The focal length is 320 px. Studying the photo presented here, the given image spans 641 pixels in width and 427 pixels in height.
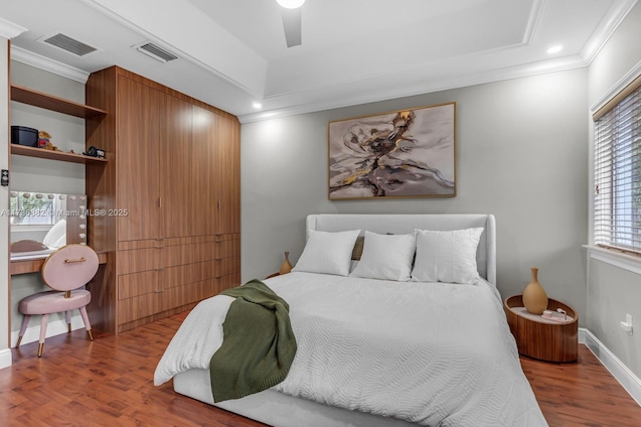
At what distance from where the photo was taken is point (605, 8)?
2.28 metres

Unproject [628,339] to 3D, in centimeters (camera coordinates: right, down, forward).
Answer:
(211, 86, 220)

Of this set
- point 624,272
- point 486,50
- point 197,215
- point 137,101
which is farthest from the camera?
point 197,215

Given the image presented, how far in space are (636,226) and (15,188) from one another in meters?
5.02

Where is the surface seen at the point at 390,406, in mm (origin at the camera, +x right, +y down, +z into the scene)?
(323, 883, 1479)

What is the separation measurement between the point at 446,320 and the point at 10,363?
3284mm

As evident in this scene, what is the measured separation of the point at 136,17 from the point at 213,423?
293cm

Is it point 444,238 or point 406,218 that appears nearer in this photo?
point 444,238

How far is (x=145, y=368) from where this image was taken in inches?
98.6

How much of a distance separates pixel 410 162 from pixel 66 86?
12.2 ft

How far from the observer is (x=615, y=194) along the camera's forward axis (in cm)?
256

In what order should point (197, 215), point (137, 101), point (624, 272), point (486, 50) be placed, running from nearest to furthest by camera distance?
1. point (624, 272)
2. point (486, 50)
3. point (137, 101)
4. point (197, 215)

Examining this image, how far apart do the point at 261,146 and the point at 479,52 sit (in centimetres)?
293

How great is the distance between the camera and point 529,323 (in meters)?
2.61

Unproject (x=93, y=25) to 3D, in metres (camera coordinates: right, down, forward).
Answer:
(-1.80, -1.49, 2.56)

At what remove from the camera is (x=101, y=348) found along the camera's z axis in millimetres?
2872

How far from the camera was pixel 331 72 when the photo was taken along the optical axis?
11.6 feet

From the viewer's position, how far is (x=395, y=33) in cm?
309

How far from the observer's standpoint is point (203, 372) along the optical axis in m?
2.00

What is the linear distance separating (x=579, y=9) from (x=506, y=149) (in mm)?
1265

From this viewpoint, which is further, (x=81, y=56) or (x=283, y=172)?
(x=283, y=172)

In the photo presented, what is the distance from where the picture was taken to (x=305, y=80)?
12.2 ft
